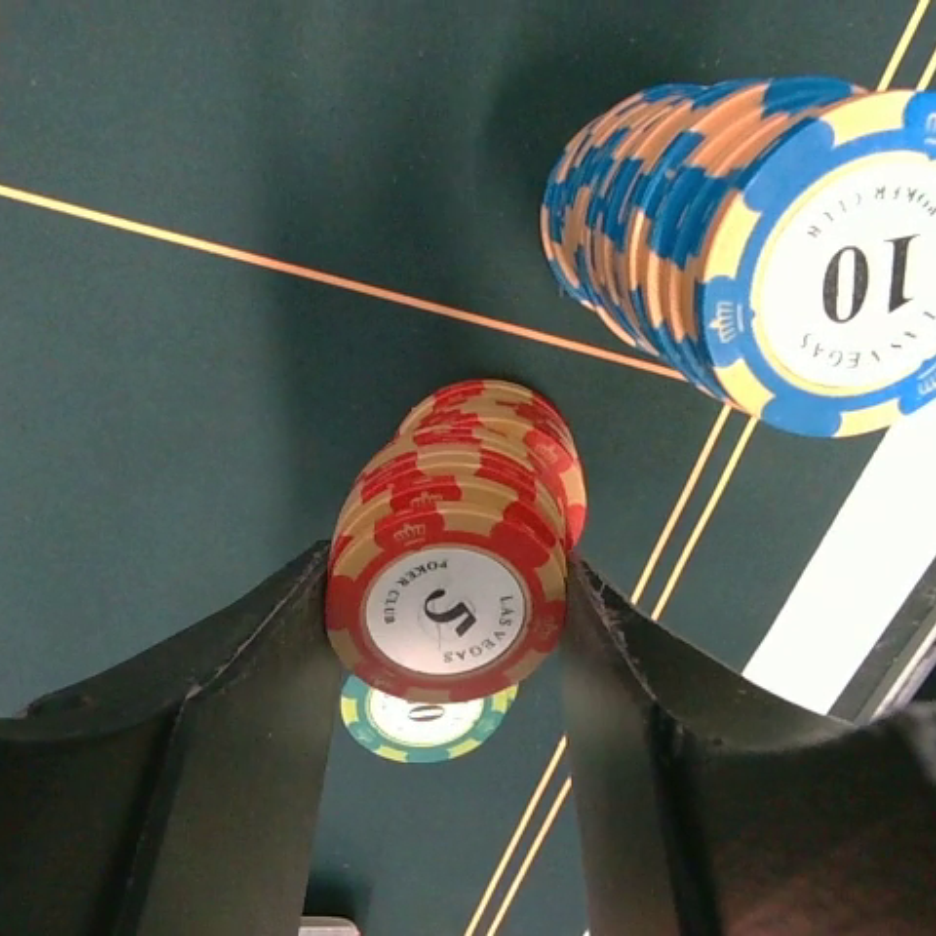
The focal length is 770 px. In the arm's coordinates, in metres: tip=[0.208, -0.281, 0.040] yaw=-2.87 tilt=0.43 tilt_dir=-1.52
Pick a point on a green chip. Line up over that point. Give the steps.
Green chip: at (408, 732)
Spot straight below the gripper: (449, 564)
Offset right in the image ≈ -0.010 m
Offset up in the image ≈ -0.056 m
Image right, in the arm's axes = (cos(yaw), sin(yaw)) = (cos(-2.87), sin(-2.87)) = (-0.963, -0.268)
Image up, in the arm's axes = (-sin(yaw), cos(yaw)) = (0.268, -0.963)
Move = offset right × image right + offset up × image up = -0.010 × (-0.963, -0.268) + (-0.056) × (0.268, -0.963) = (-0.005, 0.057) m
Goal = tip + move = (0.208, -0.281) + (-0.005, 0.057) = (0.203, -0.224) m
Distance to move = √((-0.005)² + 0.057²) = 0.057 m
Lined up already (within 0.02 m)? 0.057 ≥ 0.02, so no
